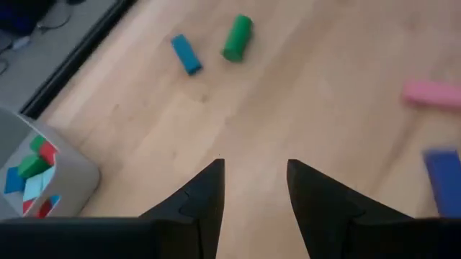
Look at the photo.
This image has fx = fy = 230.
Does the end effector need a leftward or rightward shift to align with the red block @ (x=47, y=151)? Pretty sure it's left.
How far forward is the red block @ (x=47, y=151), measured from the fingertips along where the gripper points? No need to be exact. Approx. 8 in.
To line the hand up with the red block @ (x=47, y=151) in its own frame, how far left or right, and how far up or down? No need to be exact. You'd move 11 in left and 4 in down.
